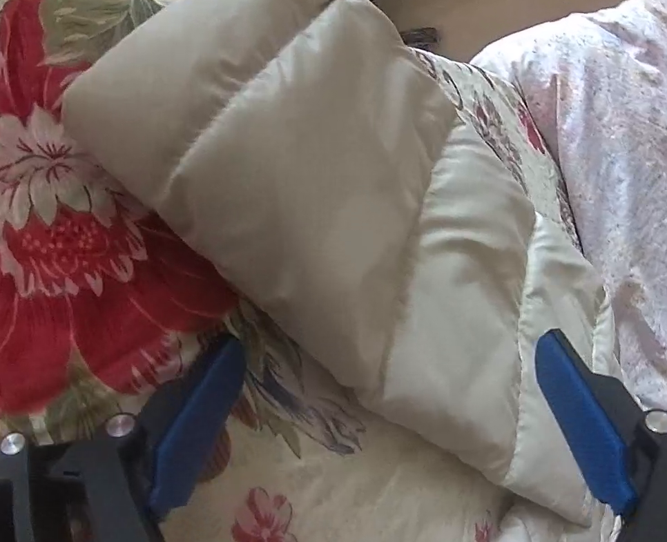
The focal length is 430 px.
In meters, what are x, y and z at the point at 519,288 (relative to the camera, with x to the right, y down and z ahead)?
(0.105, 0.012, 0.225)

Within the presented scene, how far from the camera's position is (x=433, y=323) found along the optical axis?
161 mm

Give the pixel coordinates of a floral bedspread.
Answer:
(21, 190)

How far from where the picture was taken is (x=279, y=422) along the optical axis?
12.9cm

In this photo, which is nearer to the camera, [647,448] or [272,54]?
[647,448]

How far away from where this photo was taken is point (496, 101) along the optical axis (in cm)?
35.4

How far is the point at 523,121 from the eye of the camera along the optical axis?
1.329 ft

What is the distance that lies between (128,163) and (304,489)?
110mm

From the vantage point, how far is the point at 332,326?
0.401 feet

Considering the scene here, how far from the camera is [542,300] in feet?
0.768

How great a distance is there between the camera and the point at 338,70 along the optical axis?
0.411ft

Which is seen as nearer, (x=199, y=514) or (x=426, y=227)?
(x=199, y=514)

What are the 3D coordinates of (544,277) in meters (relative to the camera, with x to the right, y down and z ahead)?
(0.131, 0.006, 0.241)

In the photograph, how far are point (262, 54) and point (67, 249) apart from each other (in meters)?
0.073

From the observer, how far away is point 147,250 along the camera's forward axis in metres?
0.111

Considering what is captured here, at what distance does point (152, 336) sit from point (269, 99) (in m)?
0.070

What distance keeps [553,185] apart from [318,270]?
409 millimetres

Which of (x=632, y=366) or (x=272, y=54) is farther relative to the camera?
(x=632, y=366)
